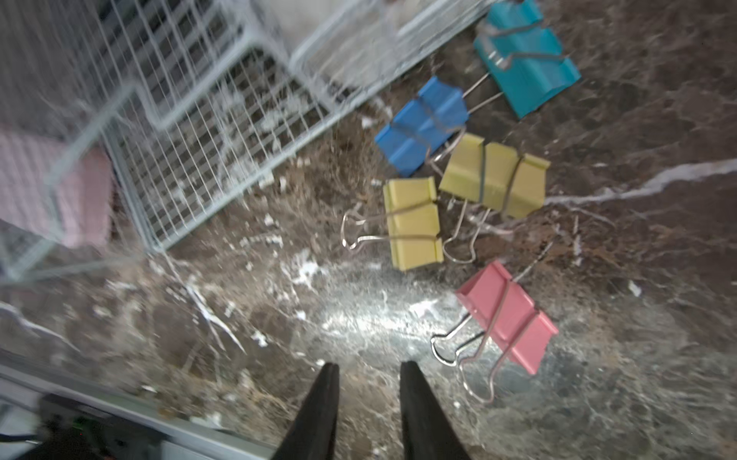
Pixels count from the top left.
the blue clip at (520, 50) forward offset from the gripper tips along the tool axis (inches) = 3.7
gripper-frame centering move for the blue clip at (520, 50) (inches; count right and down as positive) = (3.1, -4.2)
